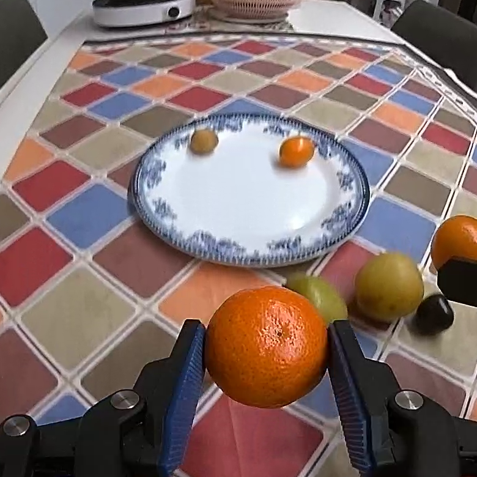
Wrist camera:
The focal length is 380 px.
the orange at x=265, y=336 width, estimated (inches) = 1.4
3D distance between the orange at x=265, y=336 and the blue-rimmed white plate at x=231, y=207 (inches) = 9.1
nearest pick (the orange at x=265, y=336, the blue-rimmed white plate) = orange
